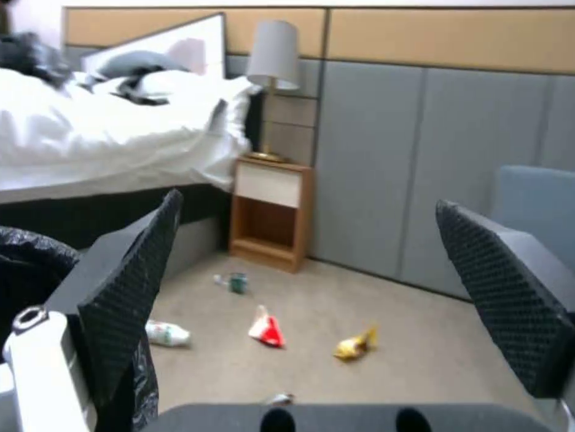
Need depth of point (405, 394) from the camera. Roughly is fine. Write numbers in words.
Answer: eighty-five centimetres
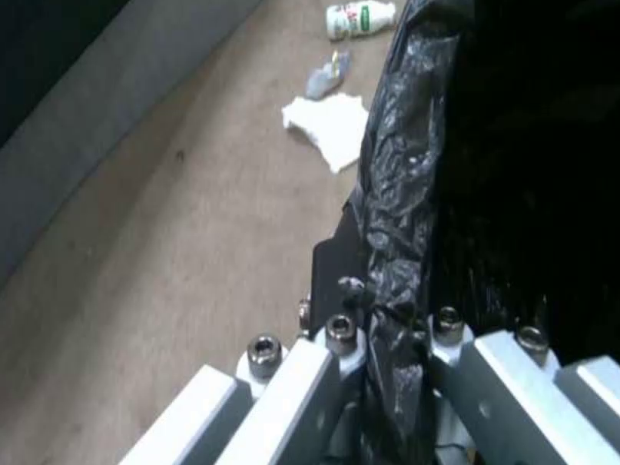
Need depth of point (147, 116) from the camera. Roughly is fine. Write numbers in words.
Answer: seventy-three centimetres
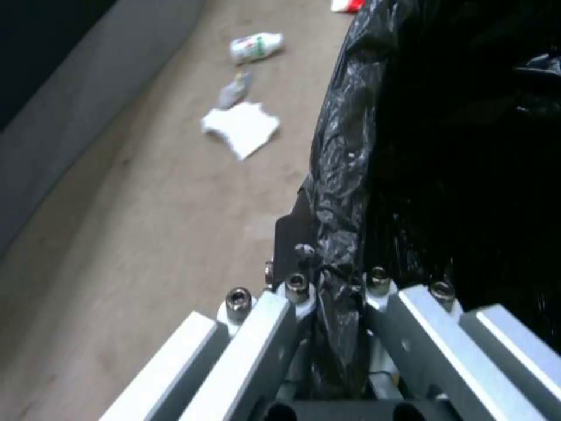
Need depth of point (42, 169) from the camera. Roughly is fine. Write numbers in words.
Answer: sixty-one centimetres
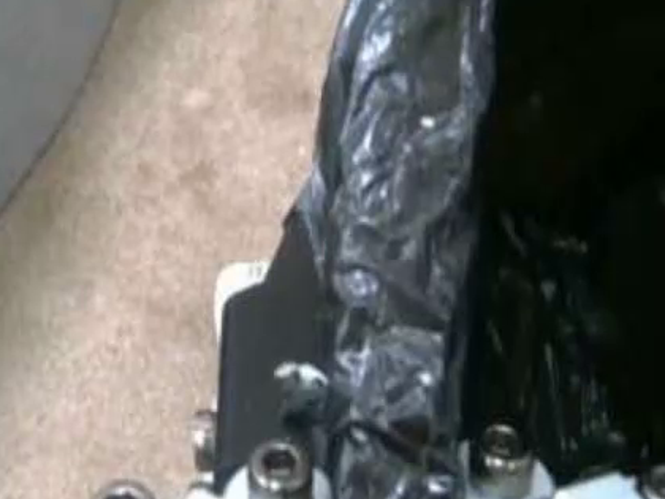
Need depth of point (200, 366) from the camera. Roughly is fine. Write numbers in words.
Answer: forty-nine centimetres
